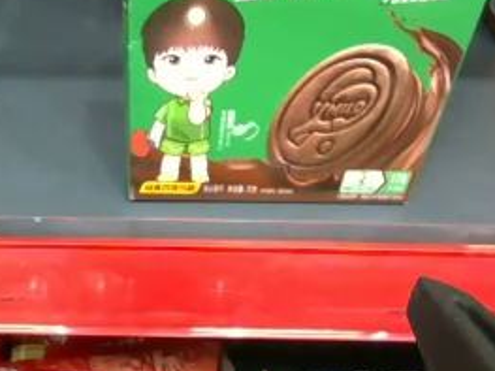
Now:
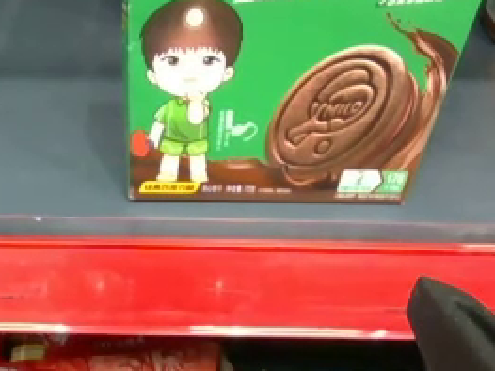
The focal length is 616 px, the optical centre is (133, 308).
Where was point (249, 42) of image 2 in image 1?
[251, 41]
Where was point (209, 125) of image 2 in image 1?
[211, 124]
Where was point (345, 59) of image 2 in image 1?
[348, 58]
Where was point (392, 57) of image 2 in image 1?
[396, 56]
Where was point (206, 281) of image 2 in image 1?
[207, 282]
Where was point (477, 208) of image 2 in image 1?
[480, 208]
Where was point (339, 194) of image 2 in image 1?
[342, 195]
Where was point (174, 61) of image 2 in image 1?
[175, 60]
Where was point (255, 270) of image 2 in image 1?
[256, 271]
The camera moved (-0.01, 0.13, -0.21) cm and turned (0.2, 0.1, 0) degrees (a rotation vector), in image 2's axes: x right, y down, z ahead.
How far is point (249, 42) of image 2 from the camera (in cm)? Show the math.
In image 1: (251, 41)
Lens distortion: small
With the camera's turn undone = (251, 41) rotated by (-0.2, -0.1, 0) degrees = (250, 44)
Disparity in y = 44 - 42 = 2 px, too small to triangulate
Depth by eye ≈ 20.1 cm
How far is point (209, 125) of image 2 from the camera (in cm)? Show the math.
In image 1: (211, 124)
Lens distortion: small
With the camera's turn undone = (211, 124) rotated by (-0.2, -0.1, 0) degrees = (210, 126)
Disparity in x = 210 - 209 = 1 px, too small to triangulate
Depth by eye ≈ 22.3 cm
